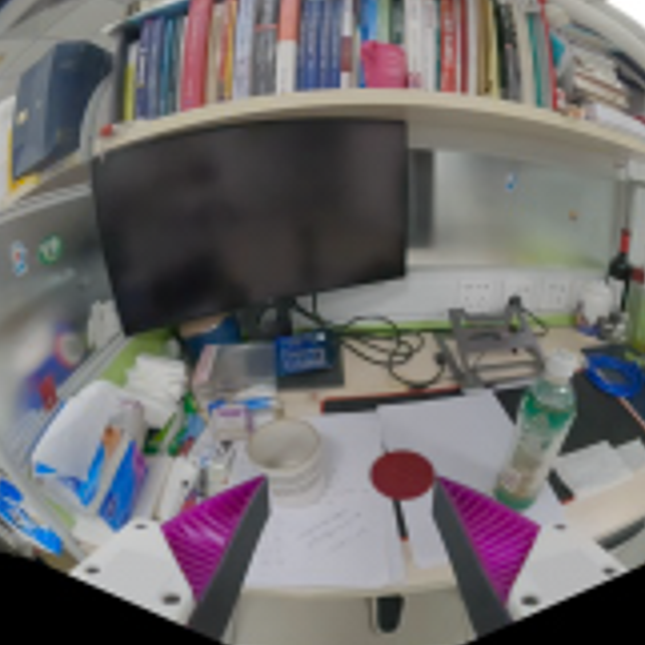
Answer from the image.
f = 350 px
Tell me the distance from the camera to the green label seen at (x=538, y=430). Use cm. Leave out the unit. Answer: 28.9
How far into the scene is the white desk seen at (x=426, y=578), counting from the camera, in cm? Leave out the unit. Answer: 29.4
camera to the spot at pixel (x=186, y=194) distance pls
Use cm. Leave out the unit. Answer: 50.5
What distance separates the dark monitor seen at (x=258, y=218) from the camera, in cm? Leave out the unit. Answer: 56.3
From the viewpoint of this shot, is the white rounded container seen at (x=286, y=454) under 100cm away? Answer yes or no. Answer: yes
